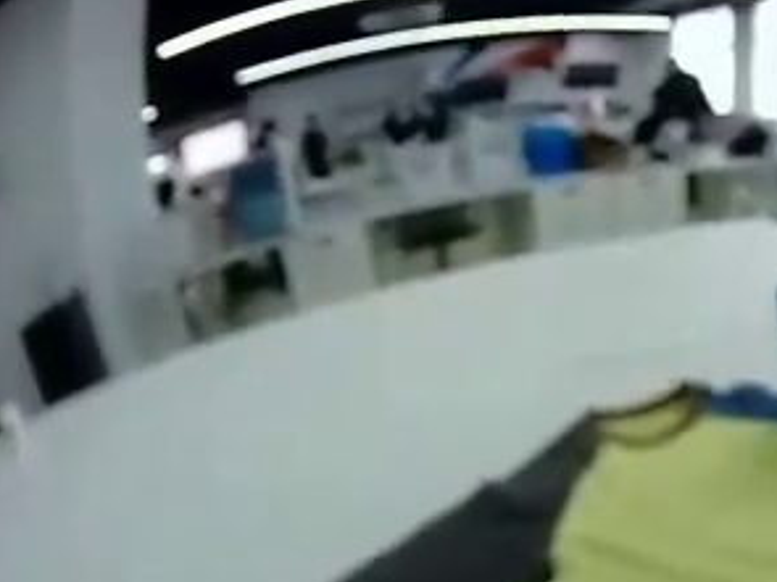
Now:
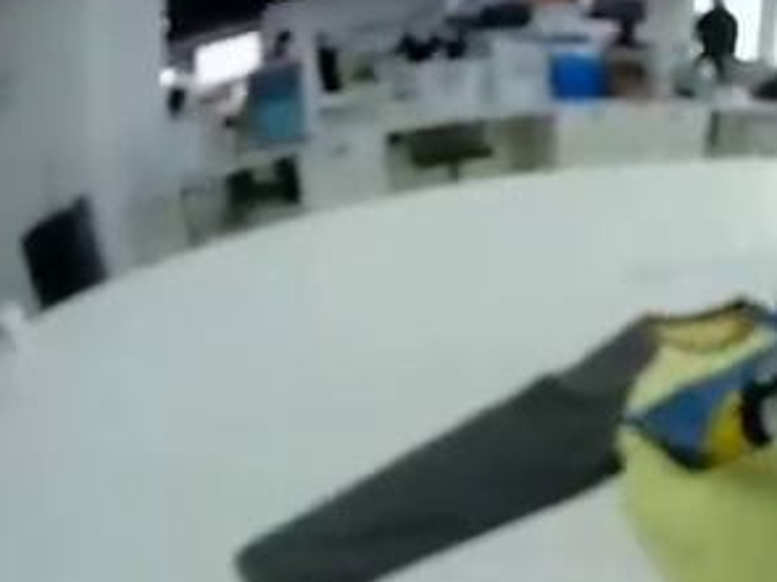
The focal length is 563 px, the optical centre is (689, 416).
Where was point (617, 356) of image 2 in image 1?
[560, 457]
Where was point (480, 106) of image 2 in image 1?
[456, 189]
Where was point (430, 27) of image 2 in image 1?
[411, 106]
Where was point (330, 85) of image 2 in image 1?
[317, 170]
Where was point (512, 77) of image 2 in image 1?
[486, 157]
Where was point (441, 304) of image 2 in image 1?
[399, 409]
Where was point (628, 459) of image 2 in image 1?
[562, 566]
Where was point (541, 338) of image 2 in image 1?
[490, 441]
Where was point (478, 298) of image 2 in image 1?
[434, 402]
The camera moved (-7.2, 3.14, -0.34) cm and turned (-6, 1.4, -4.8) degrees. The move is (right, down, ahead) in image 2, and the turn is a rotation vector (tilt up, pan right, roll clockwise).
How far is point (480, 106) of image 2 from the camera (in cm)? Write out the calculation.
Same point in image 1: (456, 189)
Lens distortion: too large to triangulate
Estimated depth ~ 213.6 cm
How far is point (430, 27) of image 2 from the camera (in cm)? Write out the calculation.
Same point in image 1: (411, 106)
Lens distortion: too large to triangulate
Estimated depth ~ 419.4 cm
